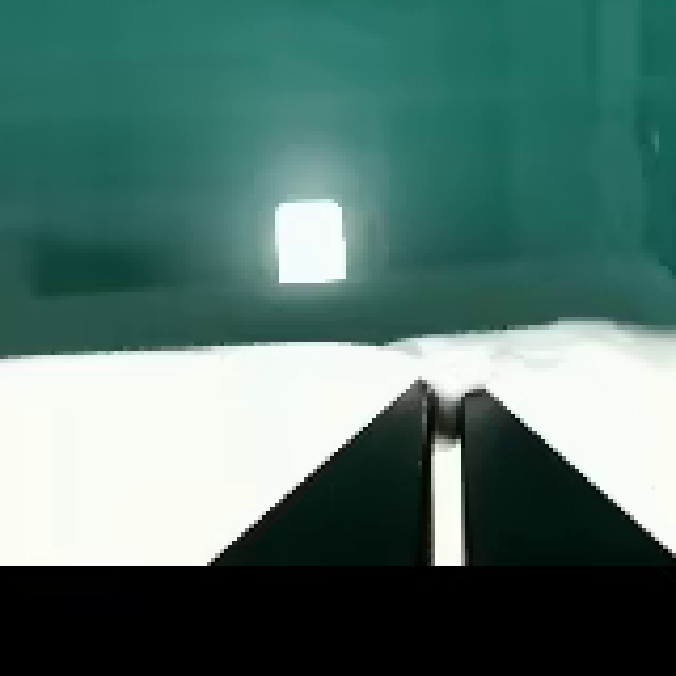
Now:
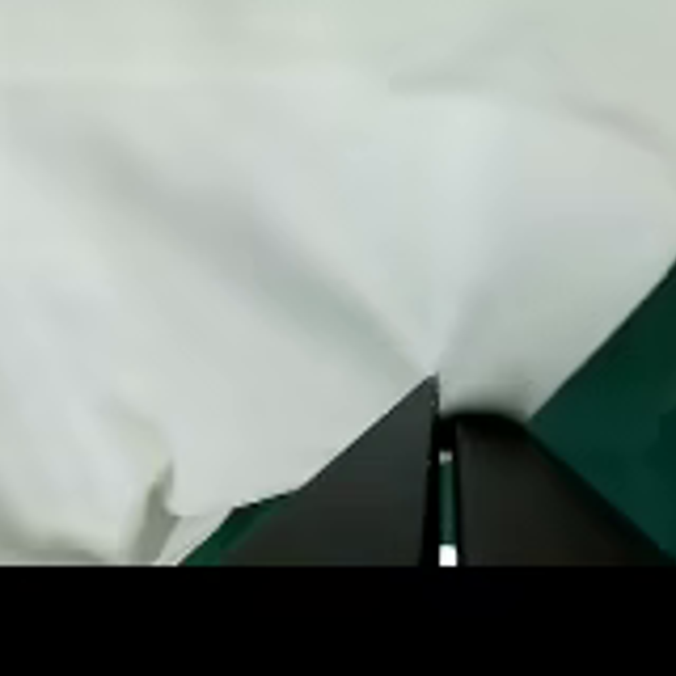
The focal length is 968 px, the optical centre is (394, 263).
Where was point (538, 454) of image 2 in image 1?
on the gripper
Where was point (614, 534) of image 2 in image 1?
on the gripper
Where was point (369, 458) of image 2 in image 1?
on the gripper
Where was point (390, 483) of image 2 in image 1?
on the gripper
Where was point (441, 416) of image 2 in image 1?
on the gripper
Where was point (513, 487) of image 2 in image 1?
on the gripper
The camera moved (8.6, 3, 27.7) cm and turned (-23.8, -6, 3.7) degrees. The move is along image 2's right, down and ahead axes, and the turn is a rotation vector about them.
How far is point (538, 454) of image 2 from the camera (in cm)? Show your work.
Same point in image 1: it moves with the camera, so can't triangulate
Depth by eye ~ 13.2 cm
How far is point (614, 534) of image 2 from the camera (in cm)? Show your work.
Same point in image 1: it moves with the camera, so can't triangulate
Depth by eye ~ 10.8 cm
